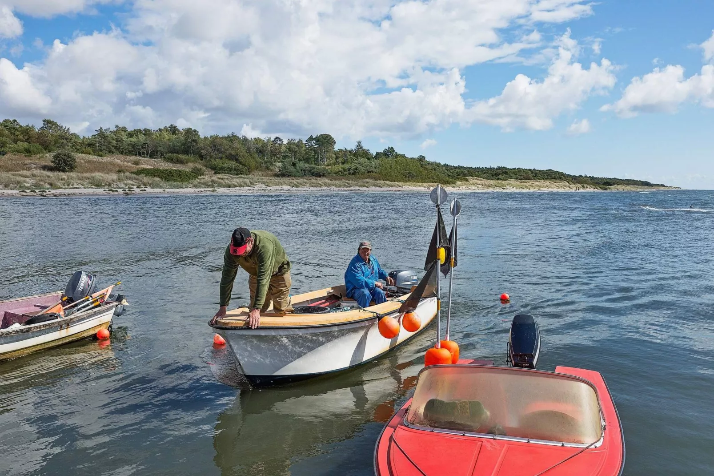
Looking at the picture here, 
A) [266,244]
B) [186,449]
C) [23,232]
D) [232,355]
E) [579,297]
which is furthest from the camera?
[23,232]

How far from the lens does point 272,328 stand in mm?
6664

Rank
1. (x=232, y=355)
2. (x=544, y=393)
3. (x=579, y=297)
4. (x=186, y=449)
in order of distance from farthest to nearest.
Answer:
(x=579, y=297) > (x=232, y=355) > (x=186, y=449) > (x=544, y=393)

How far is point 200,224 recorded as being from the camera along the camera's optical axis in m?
28.3

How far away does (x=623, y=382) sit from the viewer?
732 cm

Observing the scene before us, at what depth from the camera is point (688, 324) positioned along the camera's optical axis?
32.6 ft

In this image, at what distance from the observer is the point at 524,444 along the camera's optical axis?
4.06m

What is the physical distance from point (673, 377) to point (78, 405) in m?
8.57

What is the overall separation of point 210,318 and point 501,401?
7.75 metres

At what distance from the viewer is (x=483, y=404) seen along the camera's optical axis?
435 centimetres

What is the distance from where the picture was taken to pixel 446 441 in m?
4.19

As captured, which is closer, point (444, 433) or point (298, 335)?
point (444, 433)

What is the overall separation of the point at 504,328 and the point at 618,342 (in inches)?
80.0

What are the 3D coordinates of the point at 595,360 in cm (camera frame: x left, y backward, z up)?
(-394, -814, -201)

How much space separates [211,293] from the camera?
42.3 ft

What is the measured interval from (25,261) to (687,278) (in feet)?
67.6

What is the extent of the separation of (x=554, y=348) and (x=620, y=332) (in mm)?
1784

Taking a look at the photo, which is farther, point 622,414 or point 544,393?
point 622,414

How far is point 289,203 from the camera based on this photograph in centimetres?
4691

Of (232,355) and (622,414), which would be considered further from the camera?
(232,355)

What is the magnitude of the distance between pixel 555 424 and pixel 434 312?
5923mm

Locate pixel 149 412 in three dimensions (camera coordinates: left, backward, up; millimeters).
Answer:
(2707, -6449, -2278)

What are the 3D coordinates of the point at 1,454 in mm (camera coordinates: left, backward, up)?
(3951, -5492, -2404)
